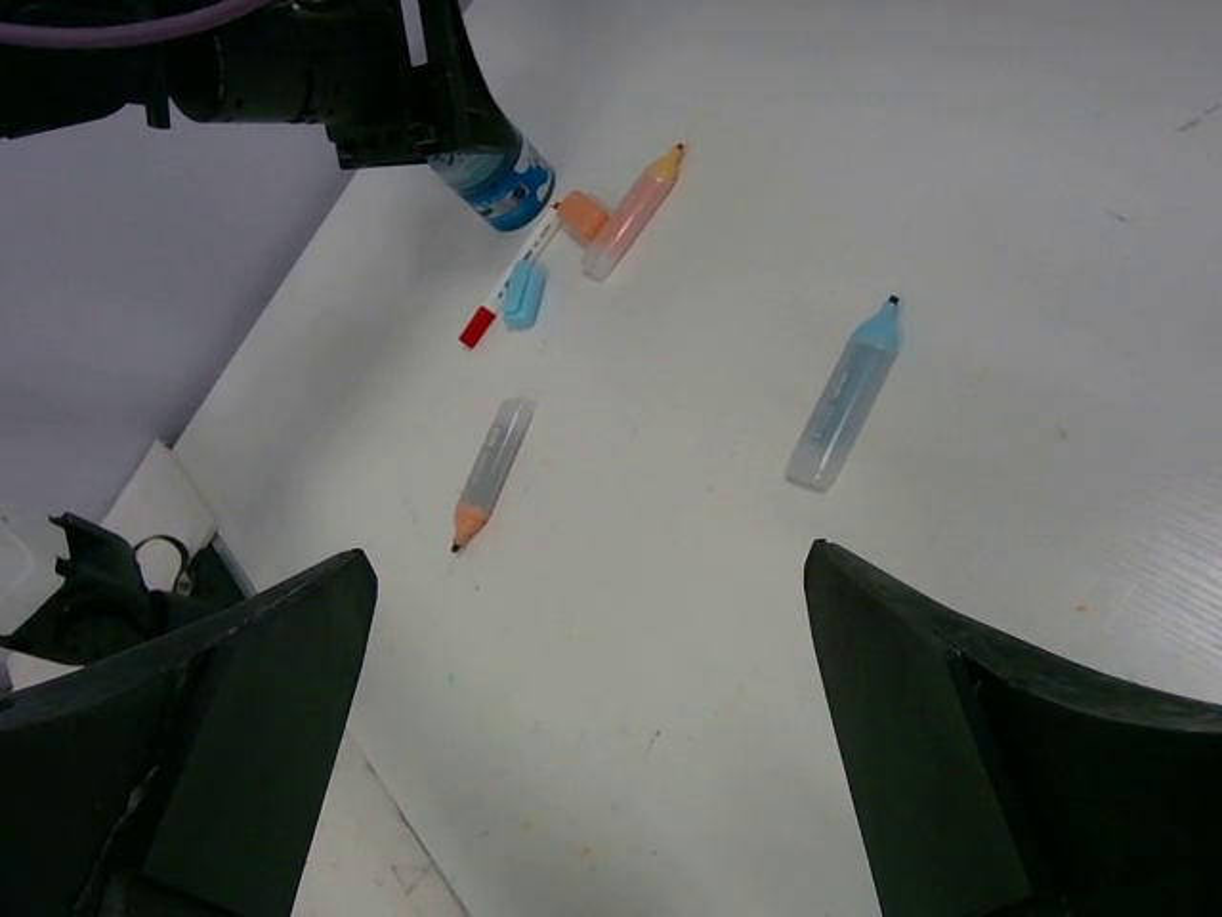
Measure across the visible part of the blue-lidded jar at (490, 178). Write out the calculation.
Physical span: about 5.8 cm
Edges: (468, 202), (527, 142)
Span in the image = sqrt((527 - 468)^2 + (202 - 142)^2) = 84 px
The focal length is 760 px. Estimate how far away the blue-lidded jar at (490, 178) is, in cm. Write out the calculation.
Depth = focal length * physical span / span in the image = 760 * 5.8 / 84 = 52.5 cm
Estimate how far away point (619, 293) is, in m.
0.481
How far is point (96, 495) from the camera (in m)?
0.736
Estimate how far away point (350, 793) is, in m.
0.452
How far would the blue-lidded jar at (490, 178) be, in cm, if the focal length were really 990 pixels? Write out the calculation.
Depth = focal length * physical span / span in the image = 990 * 5.8 / 84 = 68.4 cm
